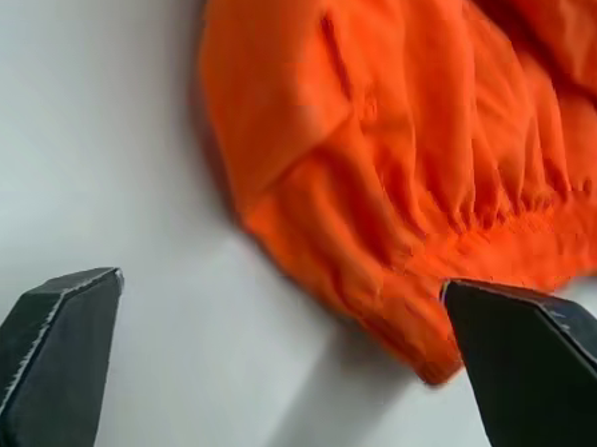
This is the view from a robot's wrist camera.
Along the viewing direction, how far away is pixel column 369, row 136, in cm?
Approximately 13.0 centimeters
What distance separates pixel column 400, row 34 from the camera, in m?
Approximately 0.137 meters
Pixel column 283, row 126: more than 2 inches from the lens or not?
Yes
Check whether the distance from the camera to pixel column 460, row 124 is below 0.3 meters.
Yes
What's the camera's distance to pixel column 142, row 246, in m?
Approximately 0.112 meters
